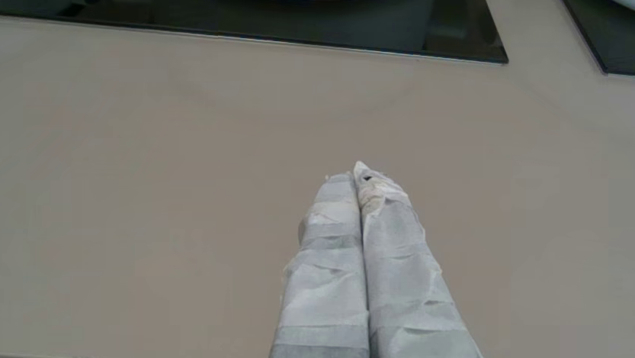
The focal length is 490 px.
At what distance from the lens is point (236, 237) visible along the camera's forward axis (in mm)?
215

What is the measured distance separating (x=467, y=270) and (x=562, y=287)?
0.042 m

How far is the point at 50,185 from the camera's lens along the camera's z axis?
22.7cm

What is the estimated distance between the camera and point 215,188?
0.766 ft

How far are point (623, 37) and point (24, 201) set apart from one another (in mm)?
384

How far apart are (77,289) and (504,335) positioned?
0.172 meters

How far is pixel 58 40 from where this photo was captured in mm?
301

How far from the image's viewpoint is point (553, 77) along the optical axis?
1.026 feet

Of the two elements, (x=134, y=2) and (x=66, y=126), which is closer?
(x=66, y=126)

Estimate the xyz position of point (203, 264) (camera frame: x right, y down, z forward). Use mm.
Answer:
(-48, 36, 205)

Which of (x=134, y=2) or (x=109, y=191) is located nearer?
(x=109, y=191)

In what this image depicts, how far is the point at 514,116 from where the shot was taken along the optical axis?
285mm

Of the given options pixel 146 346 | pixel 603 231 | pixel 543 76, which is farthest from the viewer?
pixel 543 76

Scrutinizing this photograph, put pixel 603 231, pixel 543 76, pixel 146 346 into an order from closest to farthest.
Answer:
pixel 146 346 → pixel 603 231 → pixel 543 76

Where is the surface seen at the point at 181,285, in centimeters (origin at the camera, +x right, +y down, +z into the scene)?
(-5.5, 4.3, 19.8)

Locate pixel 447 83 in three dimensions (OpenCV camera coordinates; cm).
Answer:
(7.9, -5.7, 30.1)

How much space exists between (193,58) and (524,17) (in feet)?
0.769

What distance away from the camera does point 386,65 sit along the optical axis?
0.308m

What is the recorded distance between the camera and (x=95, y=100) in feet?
0.878

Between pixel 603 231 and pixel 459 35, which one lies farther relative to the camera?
pixel 459 35

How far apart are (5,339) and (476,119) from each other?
0.248 m

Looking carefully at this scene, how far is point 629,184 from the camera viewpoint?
0.256 metres

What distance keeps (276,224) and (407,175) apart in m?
0.073
